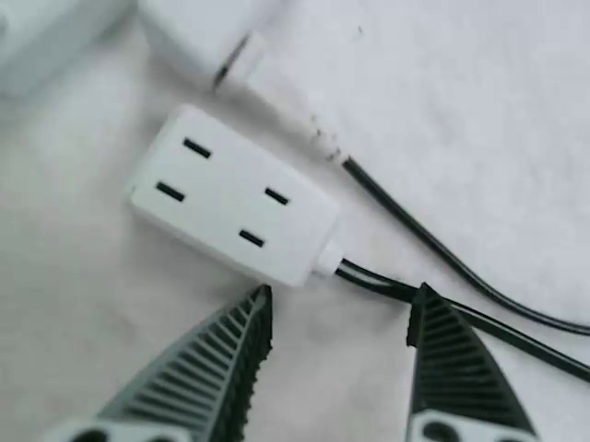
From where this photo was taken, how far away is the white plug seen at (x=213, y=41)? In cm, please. It's 9.7 cm away.
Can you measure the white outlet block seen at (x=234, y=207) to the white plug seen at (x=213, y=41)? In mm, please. My estimate is 39 mm.
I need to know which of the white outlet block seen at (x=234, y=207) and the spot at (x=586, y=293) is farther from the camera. Looks like the spot at (x=586, y=293).
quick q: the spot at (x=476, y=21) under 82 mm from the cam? No
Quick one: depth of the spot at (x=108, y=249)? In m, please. The depth is 0.112 m.
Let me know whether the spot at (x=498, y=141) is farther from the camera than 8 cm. Yes
